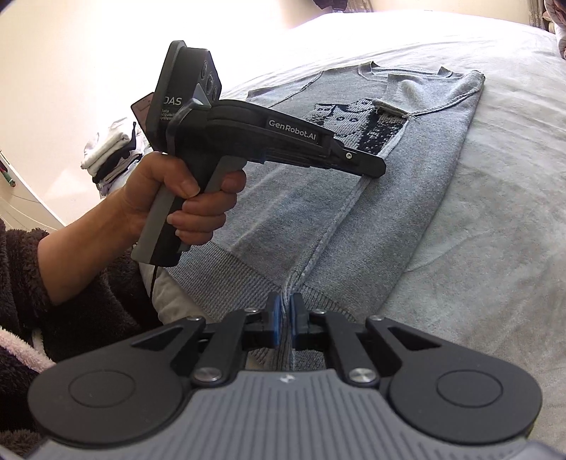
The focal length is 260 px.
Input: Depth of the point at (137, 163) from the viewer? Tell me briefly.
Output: 626 millimetres or so.
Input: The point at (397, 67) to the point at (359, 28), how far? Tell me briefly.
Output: Straight line: 648 millimetres.
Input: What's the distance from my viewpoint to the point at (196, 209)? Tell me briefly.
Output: Approximately 199 millimetres.
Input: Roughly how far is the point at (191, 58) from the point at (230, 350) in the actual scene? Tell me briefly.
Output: Roughly 196 millimetres.
